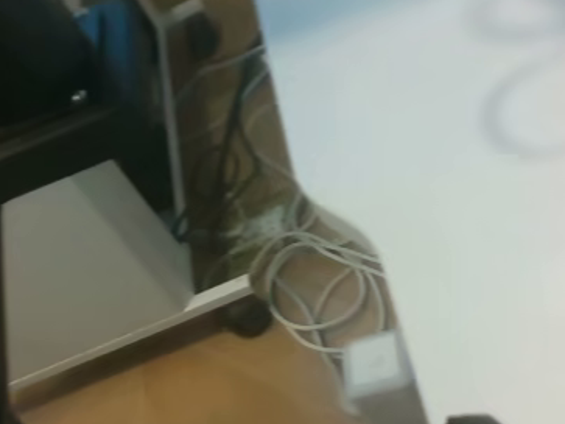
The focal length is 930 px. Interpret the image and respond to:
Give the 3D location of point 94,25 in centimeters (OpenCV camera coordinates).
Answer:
(-9.1, -8.9, 44.9)

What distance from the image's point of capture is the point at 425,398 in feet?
0.958

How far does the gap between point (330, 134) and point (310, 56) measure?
0.050 metres

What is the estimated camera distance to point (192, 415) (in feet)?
3.843

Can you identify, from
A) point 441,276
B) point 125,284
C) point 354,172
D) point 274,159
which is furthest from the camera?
point 274,159

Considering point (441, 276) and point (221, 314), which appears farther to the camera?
point (221, 314)

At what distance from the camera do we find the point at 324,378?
113.8cm

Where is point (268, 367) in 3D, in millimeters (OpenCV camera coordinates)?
(-18, 195, 1177)

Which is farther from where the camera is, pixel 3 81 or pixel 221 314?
pixel 221 314

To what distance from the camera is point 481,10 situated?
0.392 metres

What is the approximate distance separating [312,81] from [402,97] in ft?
0.145

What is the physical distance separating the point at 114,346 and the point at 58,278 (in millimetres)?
146

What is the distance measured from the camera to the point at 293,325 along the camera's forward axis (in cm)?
120.2

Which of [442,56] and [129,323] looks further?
[129,323]

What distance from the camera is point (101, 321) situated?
1138 mm

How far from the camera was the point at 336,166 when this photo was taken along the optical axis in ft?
1.209

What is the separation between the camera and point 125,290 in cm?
110.4

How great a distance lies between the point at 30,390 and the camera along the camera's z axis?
4.221 feet

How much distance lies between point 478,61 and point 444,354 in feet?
0.428

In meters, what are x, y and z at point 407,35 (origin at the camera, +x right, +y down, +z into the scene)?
(0.052, -0.074, 0.400)

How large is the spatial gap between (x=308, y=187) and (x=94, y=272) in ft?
2.435

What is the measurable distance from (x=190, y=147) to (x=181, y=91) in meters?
0.150

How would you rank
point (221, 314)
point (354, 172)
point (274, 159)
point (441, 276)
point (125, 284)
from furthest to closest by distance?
1. point (274, 159)
2. point (221, 314)
3. point (125, 284)
4. point (354, 172)
5. point (441, 276)
